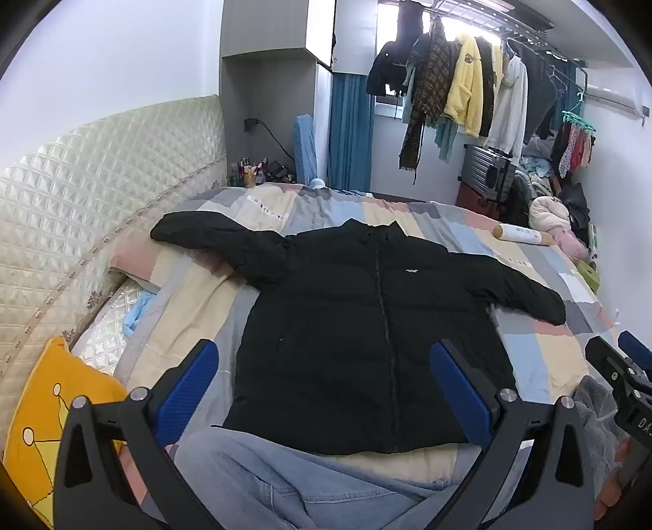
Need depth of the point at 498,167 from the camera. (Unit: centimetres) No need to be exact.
156 cm

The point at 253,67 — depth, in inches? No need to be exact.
45 in

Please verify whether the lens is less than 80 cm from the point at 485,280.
Yes

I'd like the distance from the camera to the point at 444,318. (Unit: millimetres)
533 mm

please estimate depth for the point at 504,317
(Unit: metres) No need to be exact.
0.56 m

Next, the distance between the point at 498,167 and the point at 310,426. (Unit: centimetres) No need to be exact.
218 cm

